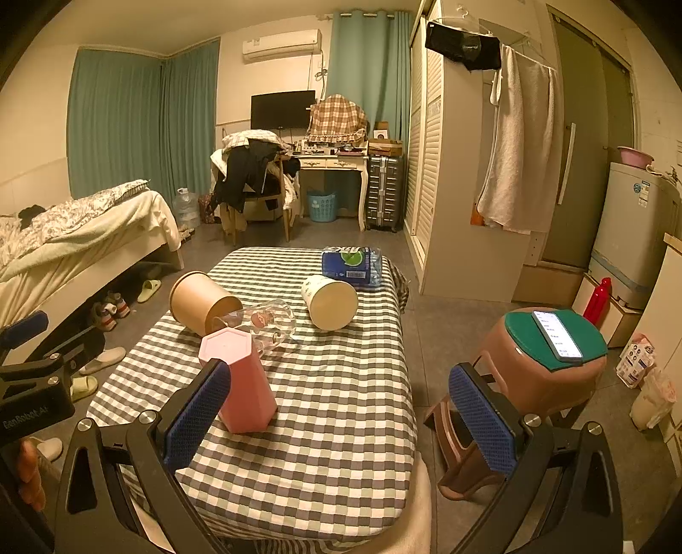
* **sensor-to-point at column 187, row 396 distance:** 74 mm.
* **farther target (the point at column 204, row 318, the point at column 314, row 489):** The point at column 204, row 318.
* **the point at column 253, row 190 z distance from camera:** 1597 mm.
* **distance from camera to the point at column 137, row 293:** 1342 mm.
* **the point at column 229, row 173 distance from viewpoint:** 1542 mm.
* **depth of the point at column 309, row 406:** 258 mm.
